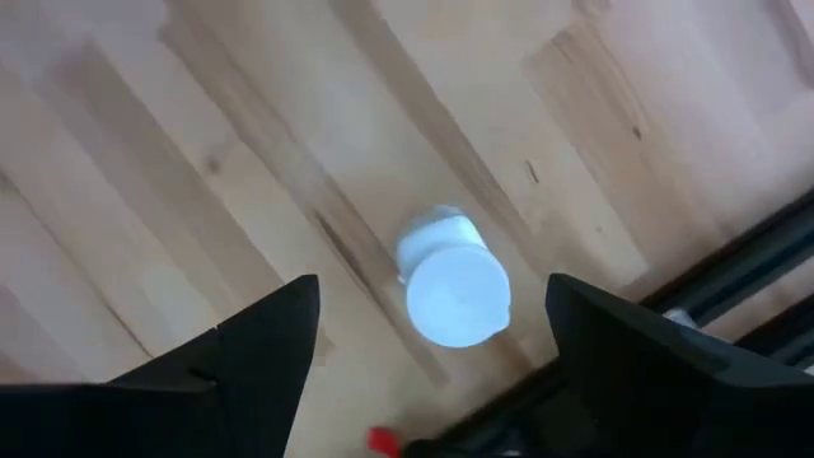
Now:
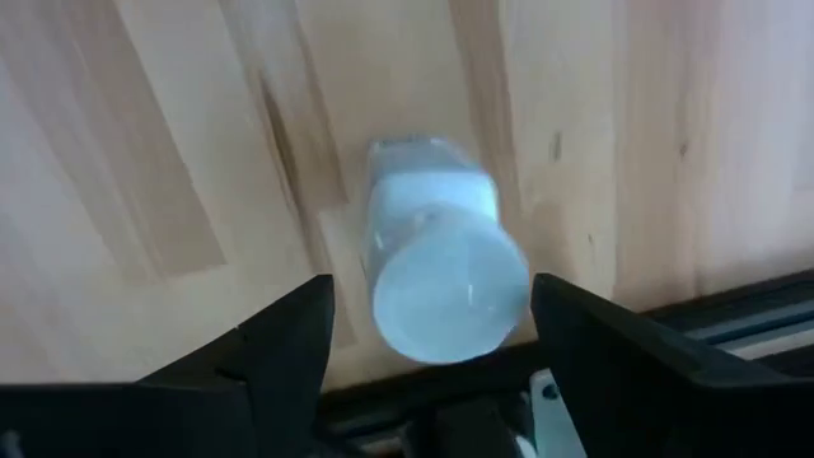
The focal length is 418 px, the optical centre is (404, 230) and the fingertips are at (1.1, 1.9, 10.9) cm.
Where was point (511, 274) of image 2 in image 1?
[494, 273]
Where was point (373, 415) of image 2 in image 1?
[486, 433]
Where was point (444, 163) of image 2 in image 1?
[436, 217]
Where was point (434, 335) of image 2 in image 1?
[456, 324]
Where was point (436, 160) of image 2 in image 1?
[431, 217]
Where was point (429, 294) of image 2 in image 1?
[442, 298]
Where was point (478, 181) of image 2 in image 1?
[459, 220]
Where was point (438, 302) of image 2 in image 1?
[450, 301]
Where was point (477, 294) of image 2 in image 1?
[475, 293]
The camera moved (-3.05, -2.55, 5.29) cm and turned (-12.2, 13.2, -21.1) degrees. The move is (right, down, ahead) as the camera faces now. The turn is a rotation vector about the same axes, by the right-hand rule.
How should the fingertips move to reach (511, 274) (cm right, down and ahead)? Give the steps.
Match in image 1: (494, 273)
Lens distortion: small
With the camera's turn undone = (494, 273) rotated by (12.2, -13.2, 21.1) degrees = (393, 197)
Shift in x = 393 - 511 = -118 px
Pixels from centre = 393 - 404 = -11 px
Depth = (focal length · move right - pixels from centre · move ahead) / shift = (418 · (-3.05) - (-11) · 5.29) / (-118) = (-1274.9 - (-58.19)) / (-118) = -1216.71 / (-118) = 10.3 cm
Right of the camera = (x - centre x) · depth / focal length = (511 - 404) · 10.3 / 418 = 2.6 cm
Down from the camera = (y - centre y) · depth / focal length = (274 - 230) · 10.3 / 418 = 1.1 cm
From the fingertips = (right, down, depth) - fingertips = (2.6, 1.1, 10.3) - (1.1, 1.9, 10.9) = (1.5, -0.8, -0.6) cm
Between the fingers? yes
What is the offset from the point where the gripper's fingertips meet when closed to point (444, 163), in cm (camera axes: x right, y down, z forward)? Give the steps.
Match in image 1: (436, 217)
Lens distortion: small
With the camera's turn undone = (436, 217) rotated by (12.2, -13.2, 21.1) degrees = (360, 122)
Shift in x = 360 - 444 = -84 px
Pixels from centre = 360 - 404 = -44 px
Depth = (focal length · move right - pixels from centre · move ahead) / shift = (418 · (-3.05) - (-44) · 5.29) / (-84) = (-1274.9 - (-232.76)) / (-84) = -1042.14 / (-84) = 12.4 cm
Right of the camera = (x - centre x) · depth / focal length = (444 - 404) · 12.4 / 418 = 1.2 cm
Down from the camera = (y - centre y) · depth / focal length = (163 - 230) · 12.4 / 418 = -2.0 cm
From the fingertips = (right, down, depth) - fingertips = (1.2, -2.0, 12.4) - (1.1, 1.9, 10.9) = (0.1, -3.9, 1.5) cm
Between the fingers? no
